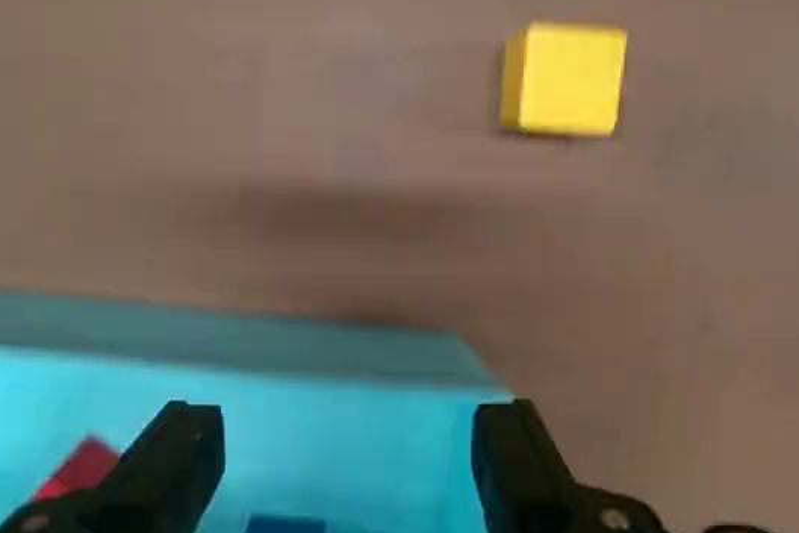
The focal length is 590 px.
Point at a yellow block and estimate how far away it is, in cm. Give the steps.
Pixel: (560, 70)
Opposite edges: (558, 134), (566, 25)
Apparent size = sqrt((566 - 558)**2 + (134 - 25)**2) = 109 px
Physical size ~ 5.2 cm
Depth = focal length * physical size / apparent size = 590 * 5.2 / 109 = 28.1 cm
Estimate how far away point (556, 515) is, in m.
0.097
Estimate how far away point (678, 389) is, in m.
0.370
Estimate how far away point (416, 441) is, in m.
0.366
